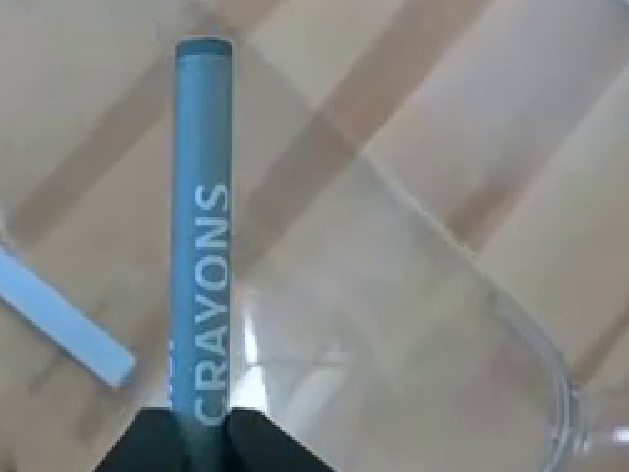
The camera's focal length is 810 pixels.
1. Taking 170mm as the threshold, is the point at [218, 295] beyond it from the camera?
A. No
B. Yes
A. No
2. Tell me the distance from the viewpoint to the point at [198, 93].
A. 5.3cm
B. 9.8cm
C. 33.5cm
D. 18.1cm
B. 9.8cm
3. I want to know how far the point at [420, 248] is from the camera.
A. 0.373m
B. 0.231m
B. 0.231m
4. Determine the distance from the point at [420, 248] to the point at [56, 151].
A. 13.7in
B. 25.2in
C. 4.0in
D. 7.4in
C. 4.0in
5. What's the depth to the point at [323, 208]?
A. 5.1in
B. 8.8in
B. 8.8in
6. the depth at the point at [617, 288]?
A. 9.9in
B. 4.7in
A. 9.9in
